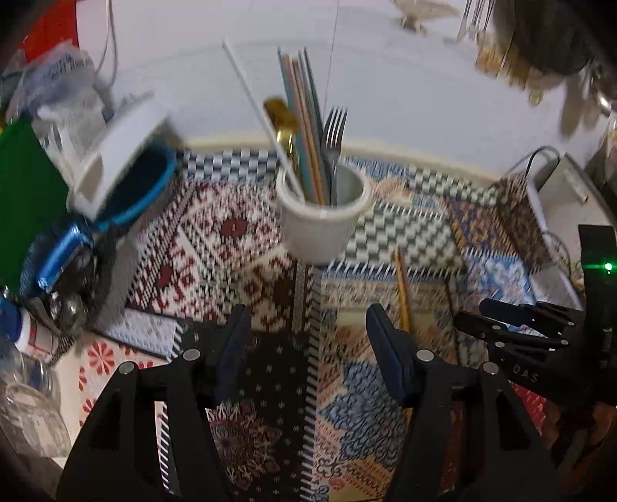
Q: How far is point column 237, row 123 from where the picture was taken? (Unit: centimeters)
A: 32.8 cm
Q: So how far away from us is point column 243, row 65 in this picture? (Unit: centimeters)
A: 24.7 cm
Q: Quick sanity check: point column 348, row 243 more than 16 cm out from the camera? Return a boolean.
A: True
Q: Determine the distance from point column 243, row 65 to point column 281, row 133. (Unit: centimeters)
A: 16.0 cm
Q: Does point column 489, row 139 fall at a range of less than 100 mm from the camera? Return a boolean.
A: False
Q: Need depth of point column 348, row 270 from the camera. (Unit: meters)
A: 0.277 m
